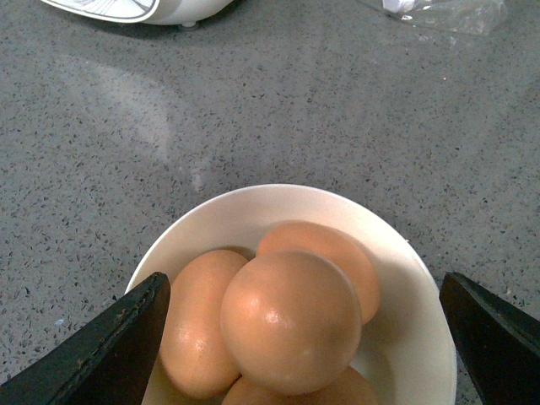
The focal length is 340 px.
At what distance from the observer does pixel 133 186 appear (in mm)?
203

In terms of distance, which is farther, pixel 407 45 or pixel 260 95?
pixel 407 45

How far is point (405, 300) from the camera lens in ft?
0.437

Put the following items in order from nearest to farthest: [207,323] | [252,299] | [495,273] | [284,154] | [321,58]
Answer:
[252,299] < [207,323] < [495,273] < [284,154] < [321,58]

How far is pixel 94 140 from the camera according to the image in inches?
8.75

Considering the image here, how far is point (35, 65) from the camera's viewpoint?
0.263m

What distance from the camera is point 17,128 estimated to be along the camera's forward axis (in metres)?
0.226

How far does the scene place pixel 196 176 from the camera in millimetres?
208

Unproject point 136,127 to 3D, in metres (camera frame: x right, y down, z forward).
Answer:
(-0.092, -0.054, 0.230)

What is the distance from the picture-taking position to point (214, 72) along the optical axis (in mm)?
264

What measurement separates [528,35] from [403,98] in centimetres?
16.6

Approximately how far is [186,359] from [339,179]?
138mm

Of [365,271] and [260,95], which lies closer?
[365,271]

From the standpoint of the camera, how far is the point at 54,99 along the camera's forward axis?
243 millimetres

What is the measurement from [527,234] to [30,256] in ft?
0.915

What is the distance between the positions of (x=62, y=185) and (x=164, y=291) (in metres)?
0.145

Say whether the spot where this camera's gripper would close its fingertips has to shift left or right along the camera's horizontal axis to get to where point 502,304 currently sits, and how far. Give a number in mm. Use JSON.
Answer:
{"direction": "right", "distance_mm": 50}

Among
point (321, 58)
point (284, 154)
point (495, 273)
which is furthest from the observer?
point (321, 58)

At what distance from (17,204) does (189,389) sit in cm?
15.7

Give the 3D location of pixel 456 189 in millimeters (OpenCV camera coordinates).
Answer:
(117, -11, 210)

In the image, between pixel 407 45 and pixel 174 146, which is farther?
pixel 407 45

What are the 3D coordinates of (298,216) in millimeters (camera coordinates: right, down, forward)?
(12, 4, 147)

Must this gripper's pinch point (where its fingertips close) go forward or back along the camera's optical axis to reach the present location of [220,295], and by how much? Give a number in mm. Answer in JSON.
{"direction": "forward", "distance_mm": 24}

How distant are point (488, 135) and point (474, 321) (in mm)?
201

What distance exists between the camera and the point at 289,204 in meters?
0.147

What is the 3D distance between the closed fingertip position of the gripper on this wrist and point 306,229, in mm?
43

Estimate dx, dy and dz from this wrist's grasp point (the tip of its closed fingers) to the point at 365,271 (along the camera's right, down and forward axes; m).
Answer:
(0.031, 0.004, 0.037)
